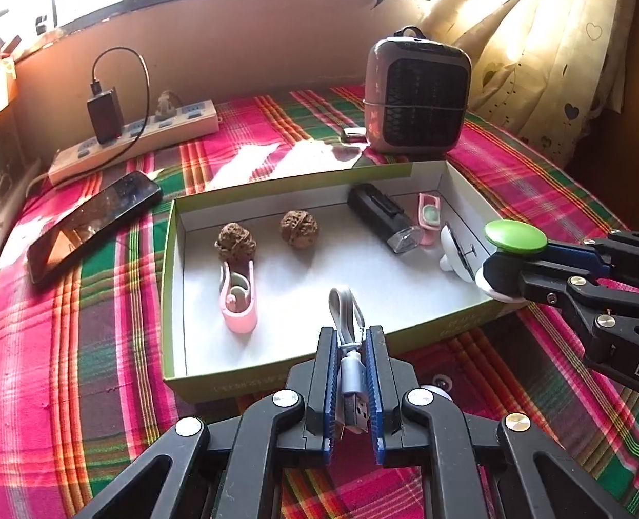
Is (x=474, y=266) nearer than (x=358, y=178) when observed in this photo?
Yes

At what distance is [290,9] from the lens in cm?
41.1

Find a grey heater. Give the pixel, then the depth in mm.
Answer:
[415,99], 282 mm

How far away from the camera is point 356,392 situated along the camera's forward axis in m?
0.10

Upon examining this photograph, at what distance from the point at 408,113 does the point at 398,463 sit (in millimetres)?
313

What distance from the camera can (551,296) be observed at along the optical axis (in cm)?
10.3

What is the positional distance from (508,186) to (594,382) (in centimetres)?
23.8

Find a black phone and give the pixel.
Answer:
[92, 225]

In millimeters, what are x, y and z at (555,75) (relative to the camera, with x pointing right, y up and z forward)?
(567, 457, 515)

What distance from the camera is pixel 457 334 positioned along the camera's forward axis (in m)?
0.19

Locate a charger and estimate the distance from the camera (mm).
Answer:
(105, 117), 308 mm

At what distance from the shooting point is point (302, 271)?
221mm

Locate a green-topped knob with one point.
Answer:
(515, 237)

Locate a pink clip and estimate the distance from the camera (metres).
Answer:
[239, 299], 0.192 metres

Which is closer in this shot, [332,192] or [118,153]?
[332,192]

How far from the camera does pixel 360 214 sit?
0.813 ft

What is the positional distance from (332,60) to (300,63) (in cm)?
6.1

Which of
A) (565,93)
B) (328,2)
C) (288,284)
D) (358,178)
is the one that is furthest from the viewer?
(565,93)

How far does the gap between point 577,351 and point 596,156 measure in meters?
0.91

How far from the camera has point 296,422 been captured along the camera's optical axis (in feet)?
0.25

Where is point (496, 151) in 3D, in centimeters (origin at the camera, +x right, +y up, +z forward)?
(24.3, 15.1, 37.1)

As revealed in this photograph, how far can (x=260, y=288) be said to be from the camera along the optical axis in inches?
8.26

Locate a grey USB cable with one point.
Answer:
(349,358)
